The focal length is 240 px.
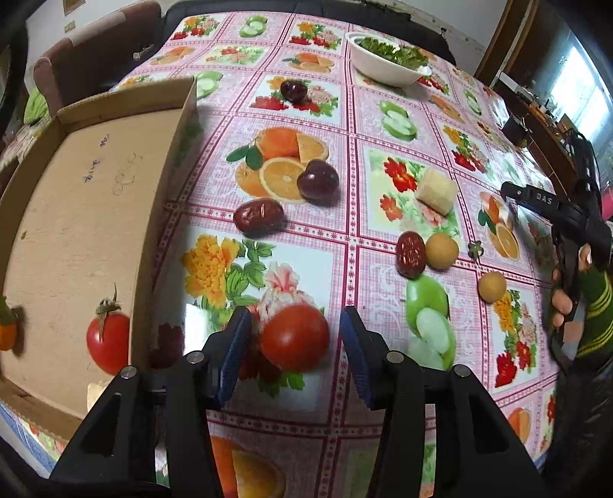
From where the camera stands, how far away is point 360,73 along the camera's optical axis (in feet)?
0.97

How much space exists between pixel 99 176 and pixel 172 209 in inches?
3.56

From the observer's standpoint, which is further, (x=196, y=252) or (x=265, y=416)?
(x=196, y=252)

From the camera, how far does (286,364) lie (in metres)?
0.10

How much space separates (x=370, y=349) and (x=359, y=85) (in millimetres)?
331

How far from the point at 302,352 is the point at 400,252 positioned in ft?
0.30

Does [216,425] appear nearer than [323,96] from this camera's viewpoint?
Yes

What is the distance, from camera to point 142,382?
0.06 m

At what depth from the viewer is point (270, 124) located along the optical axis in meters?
0.20

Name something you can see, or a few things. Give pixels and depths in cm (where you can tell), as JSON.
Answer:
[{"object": "cardboard tray", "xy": [73, 230]}, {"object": "stemmed tomato", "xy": [108, 341], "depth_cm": 7.3}, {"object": "small orange fruit", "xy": [7, 333]}, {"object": "red tomato", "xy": [294, 337], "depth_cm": 9.9}]

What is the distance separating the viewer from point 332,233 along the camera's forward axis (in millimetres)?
158

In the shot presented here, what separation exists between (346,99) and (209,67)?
203 millimetres

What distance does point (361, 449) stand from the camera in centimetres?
9.7

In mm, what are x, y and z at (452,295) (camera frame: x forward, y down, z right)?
(152, 35, 111)

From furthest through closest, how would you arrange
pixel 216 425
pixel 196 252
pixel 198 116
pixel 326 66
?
pixel 326 66 > pixel 198 116 > pixel 196 252 > pixel 216 425

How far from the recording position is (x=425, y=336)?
0.443 feet

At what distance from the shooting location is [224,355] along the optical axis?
0.254ft

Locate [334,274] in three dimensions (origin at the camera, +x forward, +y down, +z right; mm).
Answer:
(145, 16, 17)
